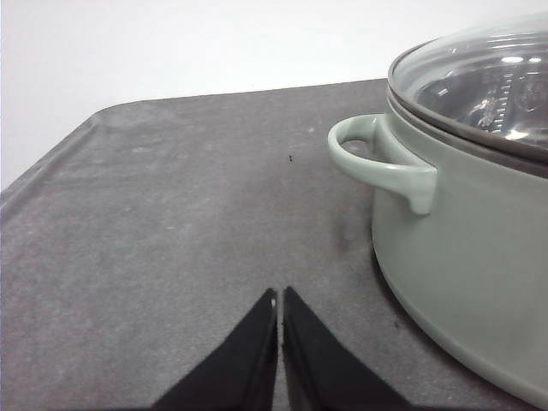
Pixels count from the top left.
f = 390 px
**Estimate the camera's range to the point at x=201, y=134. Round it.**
58 cm from the camera.

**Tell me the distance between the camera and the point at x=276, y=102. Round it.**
The depth is 67 cm.

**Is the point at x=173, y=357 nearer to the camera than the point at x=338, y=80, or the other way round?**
The point at x=173, y=357, it seems.

